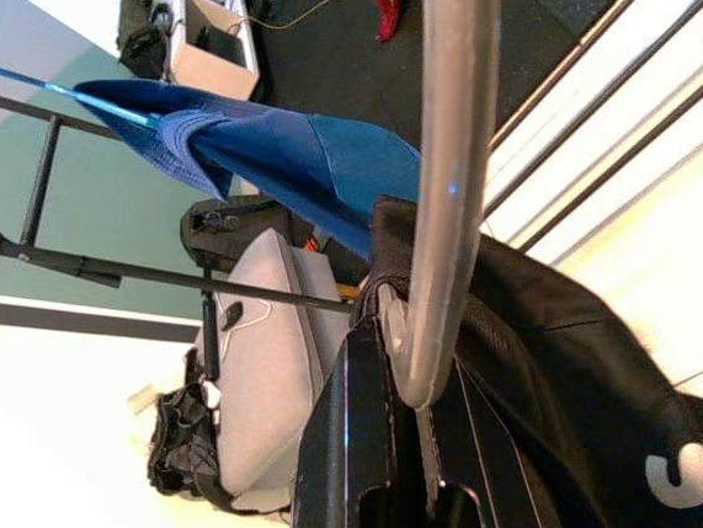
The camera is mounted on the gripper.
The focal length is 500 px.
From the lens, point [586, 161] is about 89 cm away.
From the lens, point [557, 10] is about 100 cm away.
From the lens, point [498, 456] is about 7 cm away.
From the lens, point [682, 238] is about 75 cm away.
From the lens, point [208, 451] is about 113 cm away.
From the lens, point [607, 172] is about 81 cm away.
